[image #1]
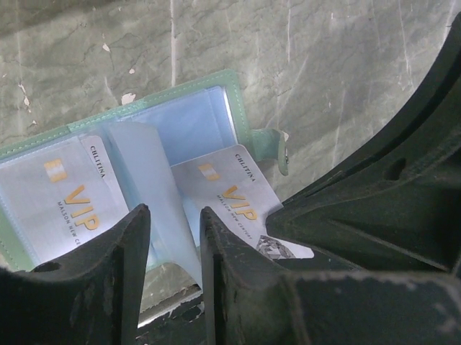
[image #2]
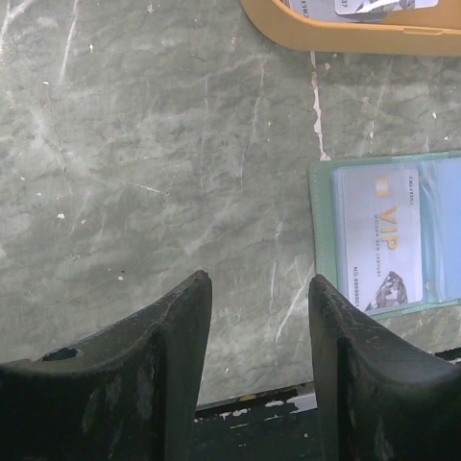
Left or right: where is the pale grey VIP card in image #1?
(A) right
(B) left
(B)
